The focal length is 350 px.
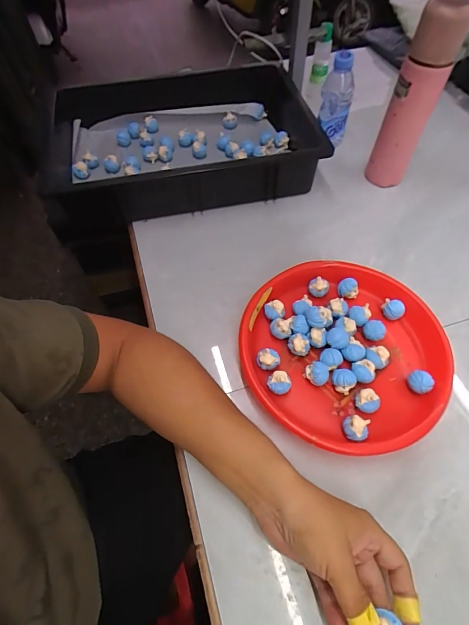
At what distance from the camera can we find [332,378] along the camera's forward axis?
41.8 cm

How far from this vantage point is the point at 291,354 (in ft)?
1.483

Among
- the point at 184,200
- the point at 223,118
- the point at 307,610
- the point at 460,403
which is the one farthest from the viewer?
the point at 223,118

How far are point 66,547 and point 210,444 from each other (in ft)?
0.725

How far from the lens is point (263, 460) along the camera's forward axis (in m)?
0.318

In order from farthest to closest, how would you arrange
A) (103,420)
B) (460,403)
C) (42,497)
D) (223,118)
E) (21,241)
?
(21,241), (103,420), (223,118), (460,403), (42,497)

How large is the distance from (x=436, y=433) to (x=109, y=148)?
720mm

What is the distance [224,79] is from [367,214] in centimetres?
38.1

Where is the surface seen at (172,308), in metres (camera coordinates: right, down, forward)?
(-0.090, -0.005, 0.502)

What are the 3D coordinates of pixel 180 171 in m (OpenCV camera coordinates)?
(-0.079, -0.207, 0.508)

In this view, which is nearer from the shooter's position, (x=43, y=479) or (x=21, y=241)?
(x=43, y=479)

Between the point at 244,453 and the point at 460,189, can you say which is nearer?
the point at 244,453

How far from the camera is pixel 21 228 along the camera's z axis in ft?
5.173

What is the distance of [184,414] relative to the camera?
0.351 meters

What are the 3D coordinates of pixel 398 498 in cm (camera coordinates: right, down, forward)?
(17.4, 19.7, 36.6)

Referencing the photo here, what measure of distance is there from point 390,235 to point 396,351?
21.9 cm

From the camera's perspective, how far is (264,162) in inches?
20.67

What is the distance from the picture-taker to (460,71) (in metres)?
0.762

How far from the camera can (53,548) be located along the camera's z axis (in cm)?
36.9

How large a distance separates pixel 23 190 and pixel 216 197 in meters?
1.427

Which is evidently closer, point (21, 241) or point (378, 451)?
point (378, 451)

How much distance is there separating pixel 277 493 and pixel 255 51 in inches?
29.99

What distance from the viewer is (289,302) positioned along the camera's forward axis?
1.626 ft
